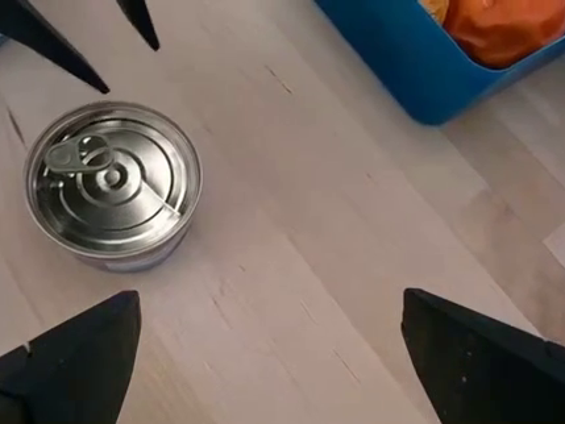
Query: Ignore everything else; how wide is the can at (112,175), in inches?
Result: 3.3
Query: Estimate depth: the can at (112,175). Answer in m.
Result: 0.211
